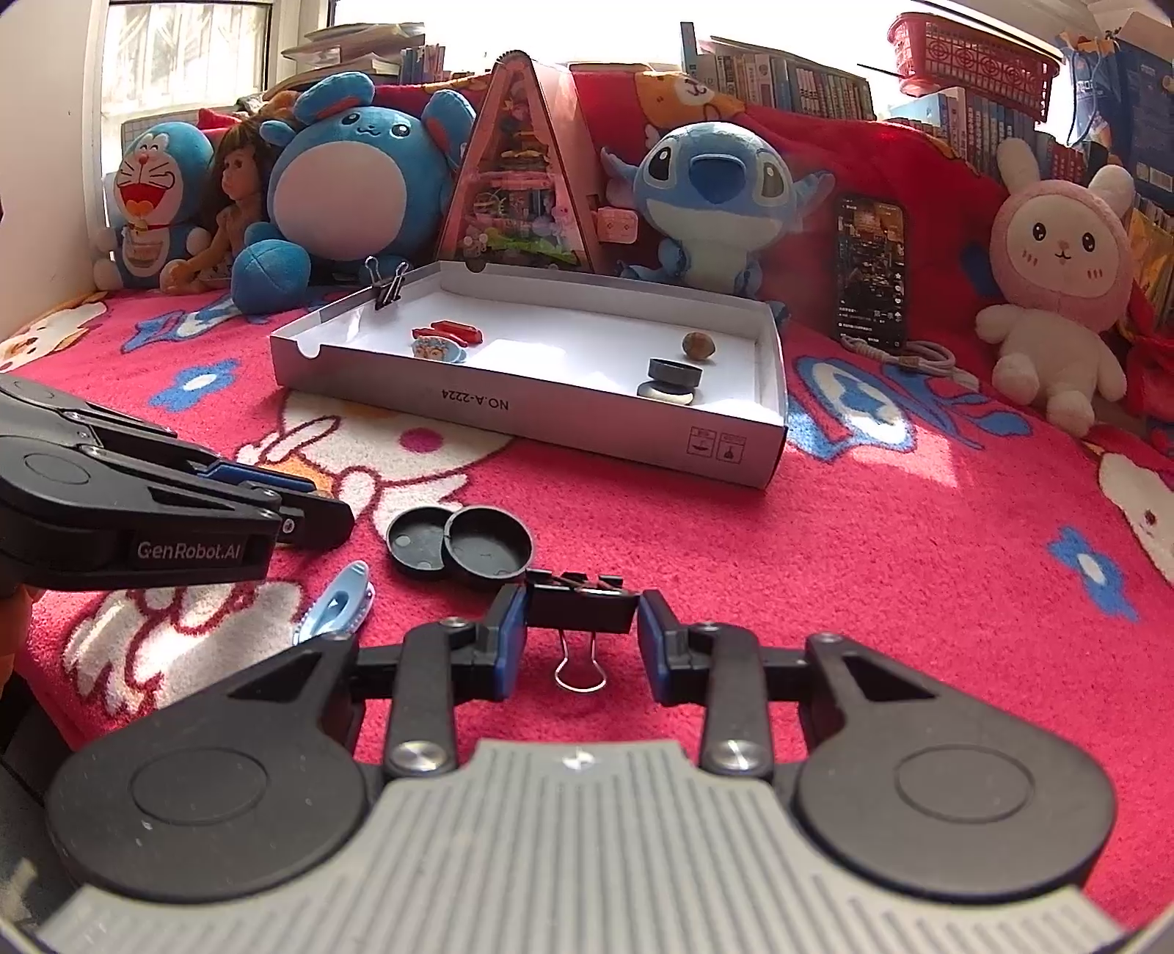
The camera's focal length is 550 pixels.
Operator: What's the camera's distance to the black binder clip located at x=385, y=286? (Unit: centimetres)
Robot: 39.8 cm
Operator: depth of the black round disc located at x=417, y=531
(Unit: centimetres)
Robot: 21.0 cm
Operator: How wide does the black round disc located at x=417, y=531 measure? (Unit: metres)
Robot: 0.022 m
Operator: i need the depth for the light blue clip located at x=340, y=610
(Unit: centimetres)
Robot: 16.7 cm
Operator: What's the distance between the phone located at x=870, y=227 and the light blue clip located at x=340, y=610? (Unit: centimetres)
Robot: 56.3 cm
